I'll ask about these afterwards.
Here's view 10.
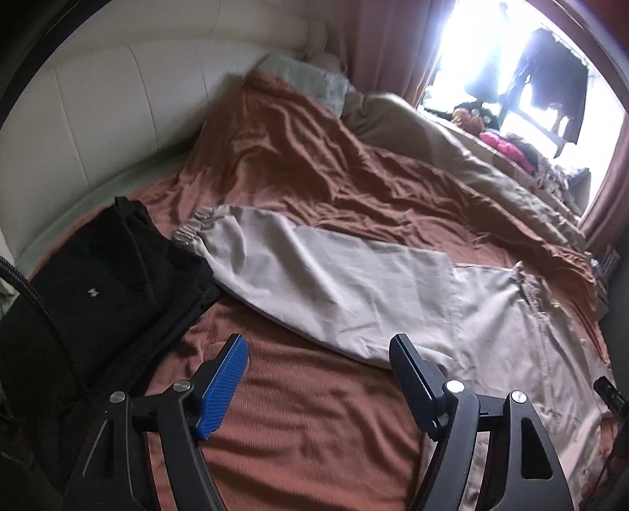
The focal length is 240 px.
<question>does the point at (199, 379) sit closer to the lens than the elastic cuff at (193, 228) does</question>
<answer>yes</answer>
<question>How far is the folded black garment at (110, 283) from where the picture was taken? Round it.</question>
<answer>7 in</answer>
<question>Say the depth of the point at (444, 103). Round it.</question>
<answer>57 in</answer>
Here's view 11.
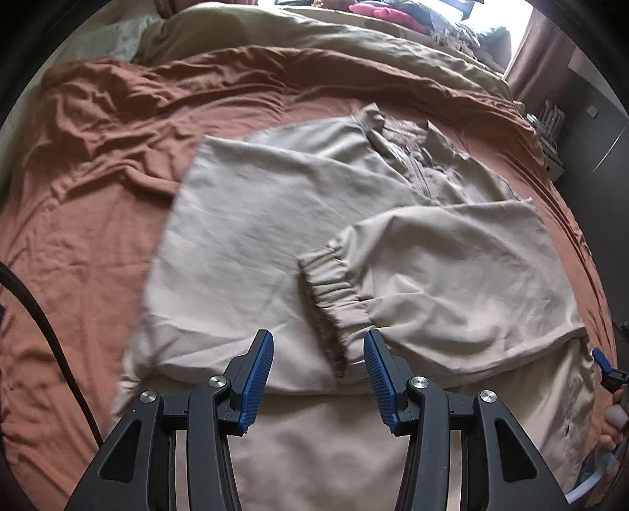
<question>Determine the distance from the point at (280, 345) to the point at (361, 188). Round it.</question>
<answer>8 in</answer>
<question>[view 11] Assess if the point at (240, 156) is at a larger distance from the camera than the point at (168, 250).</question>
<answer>yes</answer>
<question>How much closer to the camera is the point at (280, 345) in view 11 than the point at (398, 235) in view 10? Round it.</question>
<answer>12 in</answer>
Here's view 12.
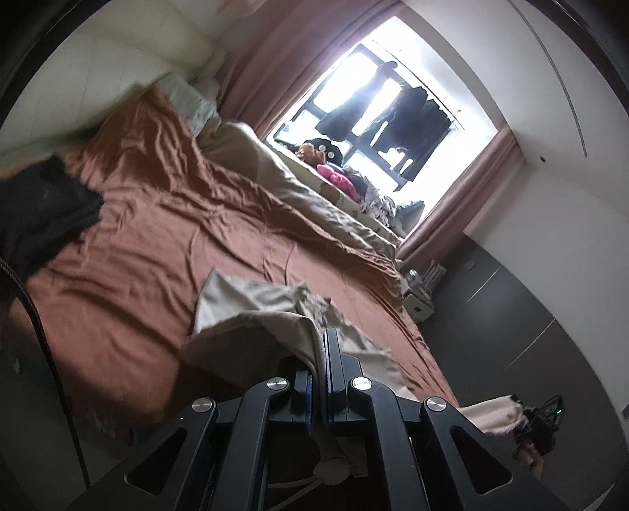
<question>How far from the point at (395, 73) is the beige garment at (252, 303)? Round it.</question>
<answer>107 in</answer>
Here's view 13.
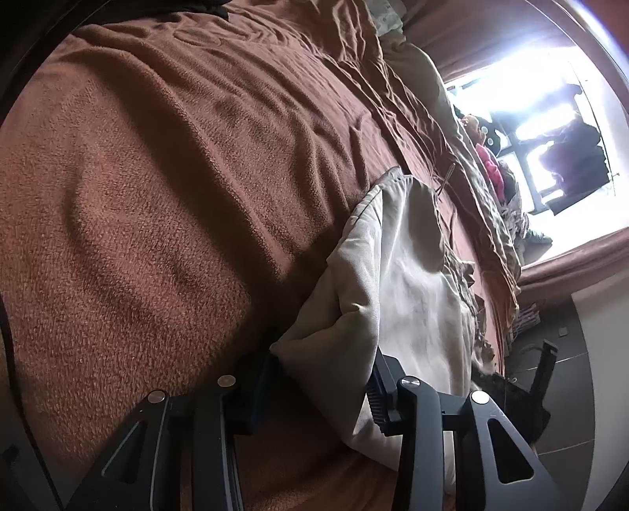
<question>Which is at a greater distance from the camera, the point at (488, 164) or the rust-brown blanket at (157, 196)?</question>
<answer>the point at (488, 164)</answer>
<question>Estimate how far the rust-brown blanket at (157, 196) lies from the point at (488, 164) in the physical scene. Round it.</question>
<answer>76 in</answer>
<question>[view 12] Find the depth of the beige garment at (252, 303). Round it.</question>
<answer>21 in</answer>
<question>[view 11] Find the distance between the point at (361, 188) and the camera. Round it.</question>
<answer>10 in</answer>
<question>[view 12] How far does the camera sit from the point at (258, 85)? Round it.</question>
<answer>51 in</answer>
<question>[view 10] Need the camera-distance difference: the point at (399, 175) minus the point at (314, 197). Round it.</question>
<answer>5 in</answer>
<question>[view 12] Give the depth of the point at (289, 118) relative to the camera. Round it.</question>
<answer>87 in</answer>
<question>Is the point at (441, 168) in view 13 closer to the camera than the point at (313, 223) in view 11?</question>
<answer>no</answer>
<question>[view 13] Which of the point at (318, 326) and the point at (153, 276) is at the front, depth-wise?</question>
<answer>the point at (153, 276)</answer>
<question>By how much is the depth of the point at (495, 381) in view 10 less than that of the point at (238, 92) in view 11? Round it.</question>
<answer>4 in</answer>
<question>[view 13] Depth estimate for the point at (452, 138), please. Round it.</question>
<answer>33 in</answer>
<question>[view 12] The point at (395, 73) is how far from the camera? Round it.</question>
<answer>72 in</answer>
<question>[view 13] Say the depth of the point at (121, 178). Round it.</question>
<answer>3 in</answer>
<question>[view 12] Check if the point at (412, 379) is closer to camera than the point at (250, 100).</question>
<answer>yes</answer>
